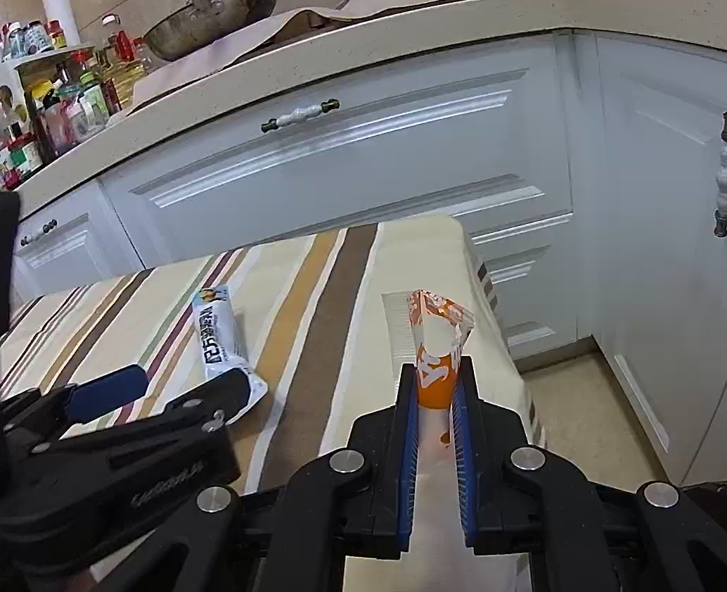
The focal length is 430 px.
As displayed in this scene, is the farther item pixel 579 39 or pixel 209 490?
pixel 579 39

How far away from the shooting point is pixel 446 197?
651 millimetres

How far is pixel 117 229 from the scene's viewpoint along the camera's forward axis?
2.222ft

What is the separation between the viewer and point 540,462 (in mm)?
73

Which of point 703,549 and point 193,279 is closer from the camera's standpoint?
point 703,549

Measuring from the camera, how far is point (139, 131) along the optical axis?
1.873 feet

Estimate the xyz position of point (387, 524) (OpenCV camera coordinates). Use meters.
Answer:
(0.003, 0.039, 0.067)

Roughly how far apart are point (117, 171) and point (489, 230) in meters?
0.640

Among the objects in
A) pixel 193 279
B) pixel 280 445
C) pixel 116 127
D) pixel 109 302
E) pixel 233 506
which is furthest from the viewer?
pixel 116 127

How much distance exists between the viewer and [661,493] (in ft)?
0.189

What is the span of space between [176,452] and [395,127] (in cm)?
56.3

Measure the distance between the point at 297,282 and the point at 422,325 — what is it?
0.222 meters

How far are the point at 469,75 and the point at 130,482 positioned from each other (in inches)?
23.79

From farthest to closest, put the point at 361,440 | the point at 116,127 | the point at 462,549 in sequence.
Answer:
the point at 116,127
the point at 462,549
the point at 361,440

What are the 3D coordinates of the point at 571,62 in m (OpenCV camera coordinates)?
(0.295, -0.344, 0.512)

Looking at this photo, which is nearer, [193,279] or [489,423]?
[489,423]

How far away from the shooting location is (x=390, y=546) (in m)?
0.066

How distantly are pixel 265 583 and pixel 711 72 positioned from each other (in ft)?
1.422

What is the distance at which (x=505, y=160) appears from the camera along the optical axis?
2.017 feet

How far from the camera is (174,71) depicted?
681mm

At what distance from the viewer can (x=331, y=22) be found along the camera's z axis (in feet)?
1.825

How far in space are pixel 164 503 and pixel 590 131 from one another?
67.6 centimetres

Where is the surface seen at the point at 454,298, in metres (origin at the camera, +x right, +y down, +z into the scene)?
(0.056, 0.002, 0.262)
